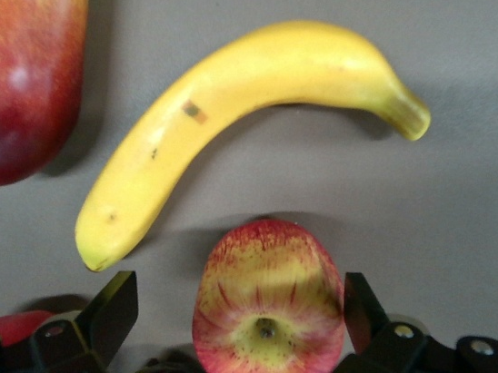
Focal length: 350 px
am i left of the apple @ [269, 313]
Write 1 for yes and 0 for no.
1
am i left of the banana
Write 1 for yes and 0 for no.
1
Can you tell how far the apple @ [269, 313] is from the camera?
13.9 centimetres
